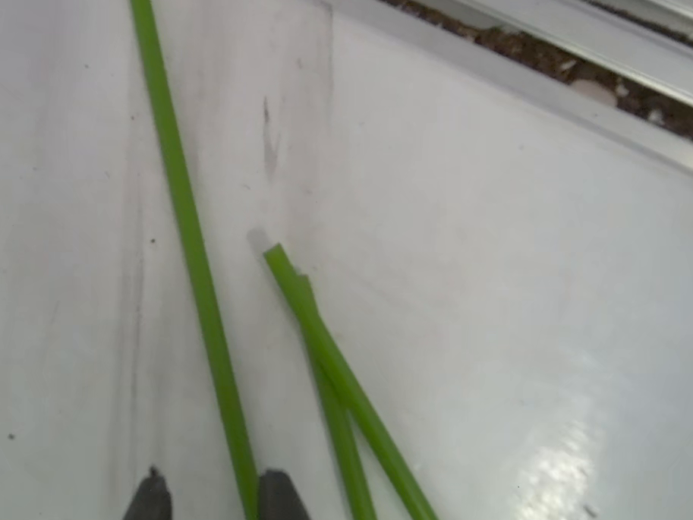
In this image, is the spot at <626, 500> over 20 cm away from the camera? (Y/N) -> N
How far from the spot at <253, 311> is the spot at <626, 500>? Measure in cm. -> 8.3 cm
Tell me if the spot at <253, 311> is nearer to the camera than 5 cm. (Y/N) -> N
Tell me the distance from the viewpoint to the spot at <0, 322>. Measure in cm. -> 10.9 cm
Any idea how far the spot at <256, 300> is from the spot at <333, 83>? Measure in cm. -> 5.1 cm
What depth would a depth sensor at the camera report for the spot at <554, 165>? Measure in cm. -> 12.8 cm
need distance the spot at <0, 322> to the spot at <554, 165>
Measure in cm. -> 13.3 cm
